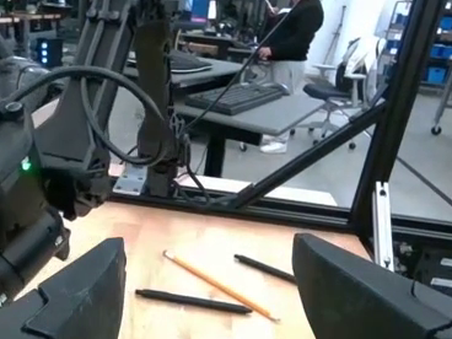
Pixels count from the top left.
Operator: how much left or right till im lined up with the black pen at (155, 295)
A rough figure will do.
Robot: Left by 3 centimetres.
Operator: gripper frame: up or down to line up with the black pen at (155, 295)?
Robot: Down.
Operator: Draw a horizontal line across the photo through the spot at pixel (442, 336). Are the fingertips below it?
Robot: No.
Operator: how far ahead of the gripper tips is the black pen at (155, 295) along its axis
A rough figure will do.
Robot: About 32 centimetres.
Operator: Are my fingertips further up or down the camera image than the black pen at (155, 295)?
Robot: Up.
